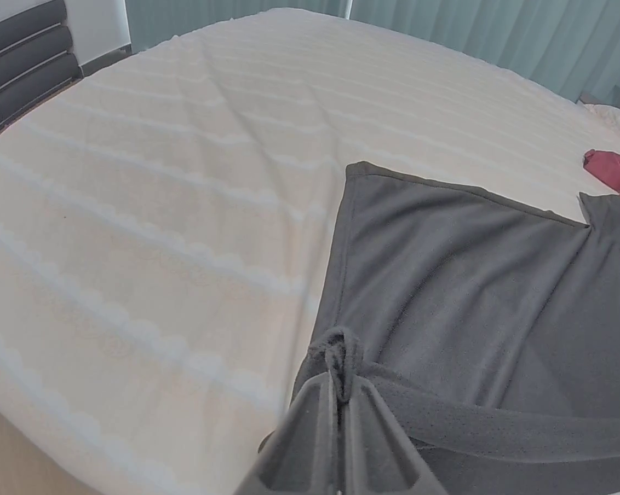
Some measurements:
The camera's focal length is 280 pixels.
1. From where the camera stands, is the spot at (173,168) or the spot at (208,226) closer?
The spot at (208,226).
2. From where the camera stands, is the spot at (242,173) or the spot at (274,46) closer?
The spot at (242,173).
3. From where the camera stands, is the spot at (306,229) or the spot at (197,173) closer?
The spot at (306,229).
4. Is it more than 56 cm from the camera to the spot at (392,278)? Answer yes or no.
No.
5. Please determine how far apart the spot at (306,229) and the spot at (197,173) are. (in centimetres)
13.8 cm.
